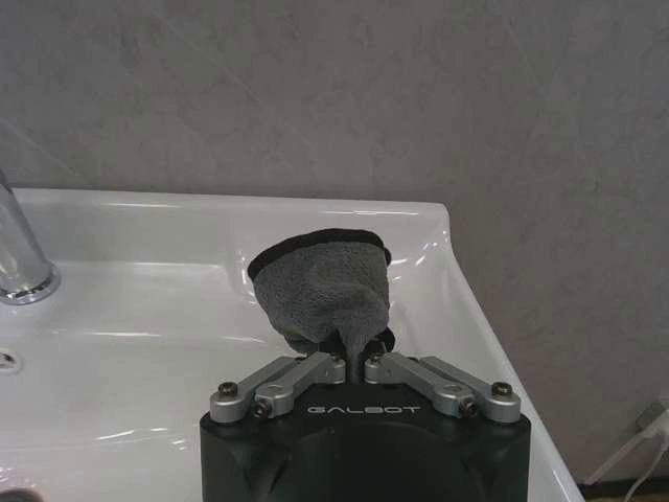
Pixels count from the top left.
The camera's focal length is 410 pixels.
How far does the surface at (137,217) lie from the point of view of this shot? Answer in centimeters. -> The depth is 38.6 centimeters.
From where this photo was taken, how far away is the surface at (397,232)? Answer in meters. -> Roughly 0.415 meters from the viewpoint.
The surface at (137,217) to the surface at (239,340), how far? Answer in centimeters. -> Somewhere around 15.4 centimeters.
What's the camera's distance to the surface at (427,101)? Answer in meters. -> Maybe 0.378 meters.
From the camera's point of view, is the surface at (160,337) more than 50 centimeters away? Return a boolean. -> False
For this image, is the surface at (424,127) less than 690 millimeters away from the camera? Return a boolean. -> True
